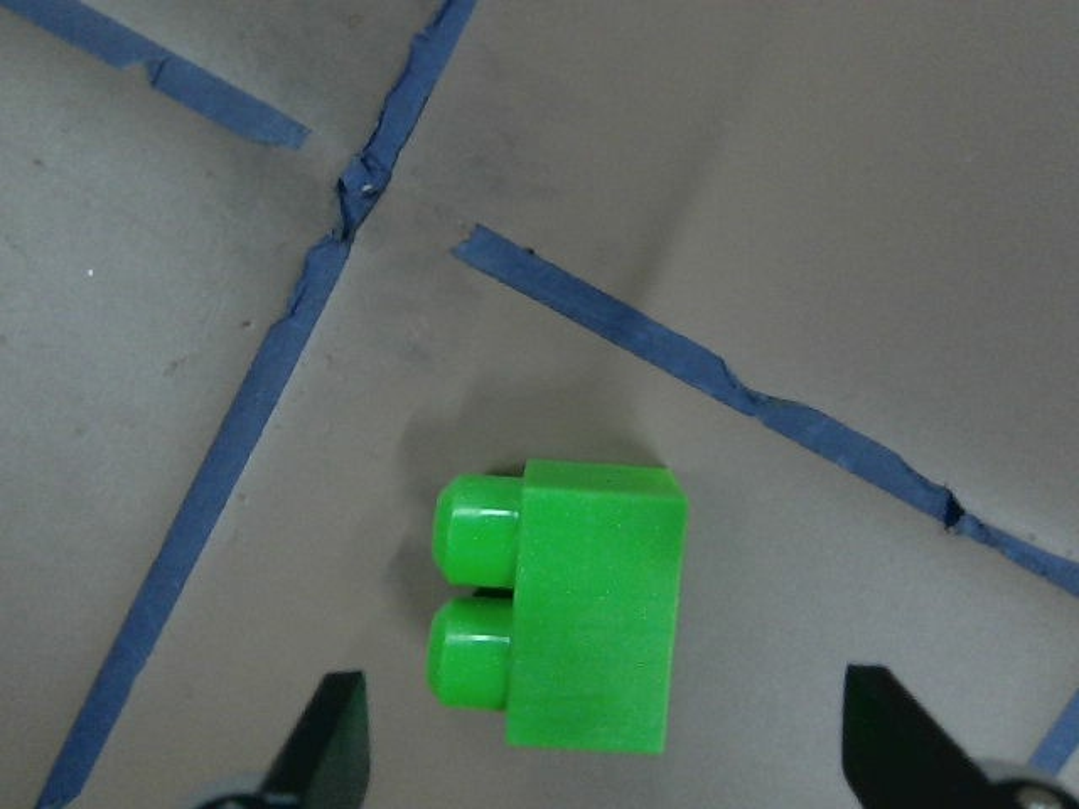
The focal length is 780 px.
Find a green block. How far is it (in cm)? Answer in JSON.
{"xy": [582, 538], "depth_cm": 17.3}
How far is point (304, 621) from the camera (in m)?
0.210
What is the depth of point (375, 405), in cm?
20.2
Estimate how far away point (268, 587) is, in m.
0.209
